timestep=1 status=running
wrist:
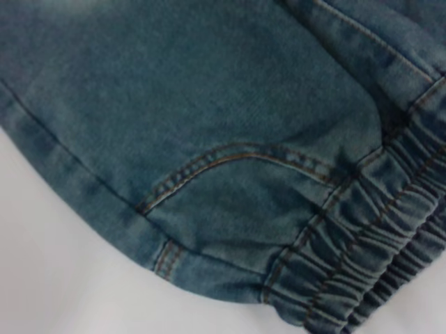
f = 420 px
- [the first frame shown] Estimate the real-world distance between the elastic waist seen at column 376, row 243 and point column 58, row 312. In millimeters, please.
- 237 mm
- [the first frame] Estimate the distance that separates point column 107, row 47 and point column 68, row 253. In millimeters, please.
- 167 mm
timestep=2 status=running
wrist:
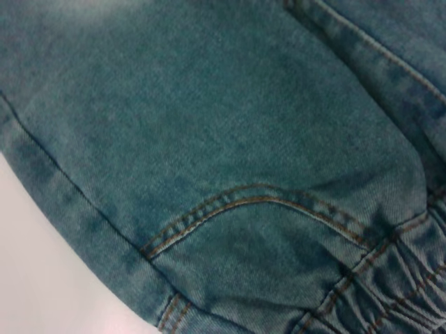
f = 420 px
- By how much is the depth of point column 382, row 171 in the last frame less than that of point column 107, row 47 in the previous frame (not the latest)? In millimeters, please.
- 74 mm
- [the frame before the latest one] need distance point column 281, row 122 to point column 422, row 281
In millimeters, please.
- 148 mm
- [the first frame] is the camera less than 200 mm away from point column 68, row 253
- no
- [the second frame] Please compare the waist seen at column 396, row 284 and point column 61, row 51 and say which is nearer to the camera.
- the waist seen at column 396, row 284
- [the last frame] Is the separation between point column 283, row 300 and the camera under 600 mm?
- yes
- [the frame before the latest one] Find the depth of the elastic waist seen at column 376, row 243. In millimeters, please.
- 287 mm
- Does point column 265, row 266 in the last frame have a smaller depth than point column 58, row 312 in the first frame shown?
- yes
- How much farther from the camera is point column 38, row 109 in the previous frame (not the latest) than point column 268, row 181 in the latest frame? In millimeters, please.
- 67 mm
